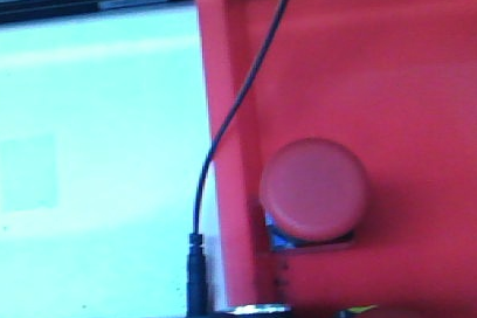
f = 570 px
> Getting the red tray at pixel column 410, row 56 to the red button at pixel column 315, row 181 means moving it which way on screen, right or left?
left
> Is the red button skinnier than 2 centimetres?
no
> To get the red tray at pixel column 410, row 56 onto the red button, is the required image direction down or up?
down
